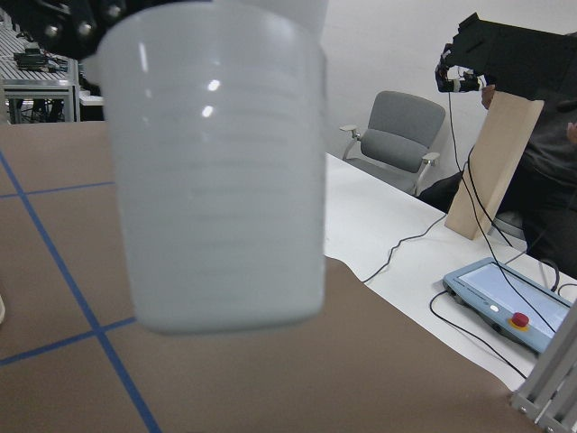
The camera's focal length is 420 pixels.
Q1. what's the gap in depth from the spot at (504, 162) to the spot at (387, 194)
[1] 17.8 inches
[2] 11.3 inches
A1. [2] 11.3 inches

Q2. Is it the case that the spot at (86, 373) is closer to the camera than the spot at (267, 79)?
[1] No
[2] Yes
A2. [1] No

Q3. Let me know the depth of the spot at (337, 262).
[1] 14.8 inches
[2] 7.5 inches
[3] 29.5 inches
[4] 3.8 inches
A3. [3] 29.5 inches

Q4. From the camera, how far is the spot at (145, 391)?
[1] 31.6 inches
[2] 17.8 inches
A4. [2] 17.8 inches

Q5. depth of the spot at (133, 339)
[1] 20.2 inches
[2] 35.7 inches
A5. [1] 20.2 inches

